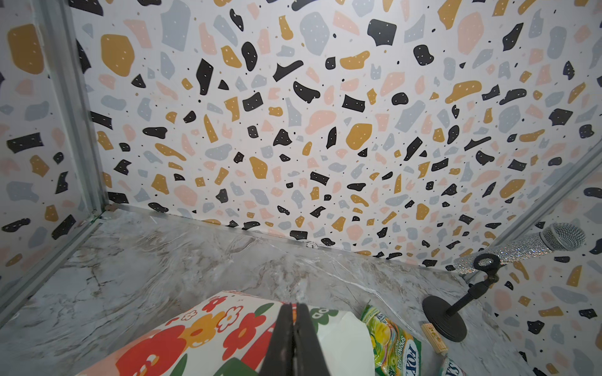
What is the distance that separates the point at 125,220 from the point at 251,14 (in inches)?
19.62

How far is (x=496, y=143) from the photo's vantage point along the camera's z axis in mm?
535

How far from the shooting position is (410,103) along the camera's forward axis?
1.543 feet

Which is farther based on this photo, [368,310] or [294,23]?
[368,310]

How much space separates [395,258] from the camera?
74.6 cm

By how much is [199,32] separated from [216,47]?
1.28 inches

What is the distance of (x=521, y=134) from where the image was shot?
1.724ft

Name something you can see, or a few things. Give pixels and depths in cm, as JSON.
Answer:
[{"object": "black stand", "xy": [444, 320], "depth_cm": 55.9}]

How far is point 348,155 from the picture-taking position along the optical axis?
0.526m

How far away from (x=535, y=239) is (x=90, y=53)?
0.911m

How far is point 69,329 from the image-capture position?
327 millimetres

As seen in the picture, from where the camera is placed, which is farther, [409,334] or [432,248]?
[432,248]

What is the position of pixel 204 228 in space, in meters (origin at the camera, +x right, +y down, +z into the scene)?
(-0.247, 0.075, 0.561)

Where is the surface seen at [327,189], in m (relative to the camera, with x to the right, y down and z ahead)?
(0.081, -0.023, 0.577)

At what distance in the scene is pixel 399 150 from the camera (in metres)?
0.530

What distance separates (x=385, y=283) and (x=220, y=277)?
0.462m

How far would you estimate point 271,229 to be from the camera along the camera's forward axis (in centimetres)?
64.1

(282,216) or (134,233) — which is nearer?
(134,233)
